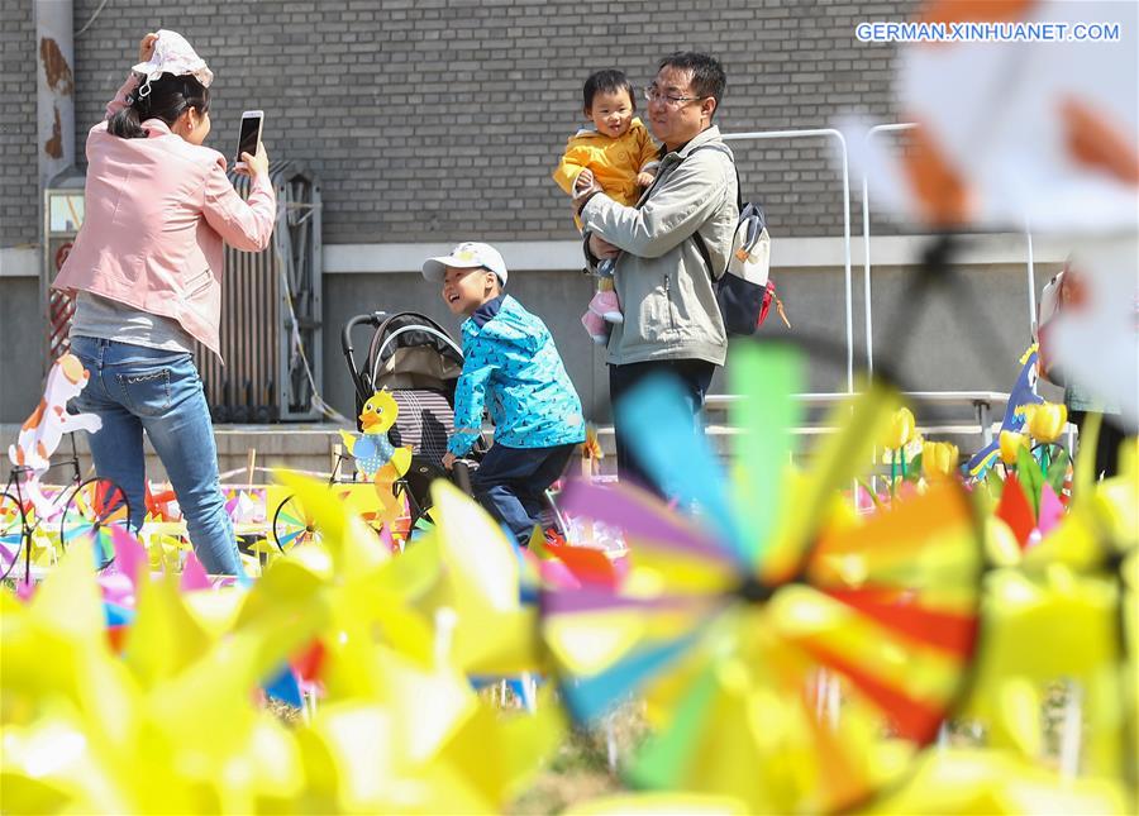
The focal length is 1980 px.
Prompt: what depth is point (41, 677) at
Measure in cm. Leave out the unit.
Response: 237.9

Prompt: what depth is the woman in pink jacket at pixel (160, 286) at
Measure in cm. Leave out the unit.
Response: 481.9

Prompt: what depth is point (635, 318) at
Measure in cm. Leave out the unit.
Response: 494.2

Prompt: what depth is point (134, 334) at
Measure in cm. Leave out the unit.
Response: 480.6

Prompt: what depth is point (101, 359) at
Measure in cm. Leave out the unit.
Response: 480.6

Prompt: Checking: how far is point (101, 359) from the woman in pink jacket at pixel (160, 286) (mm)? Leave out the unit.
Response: 227

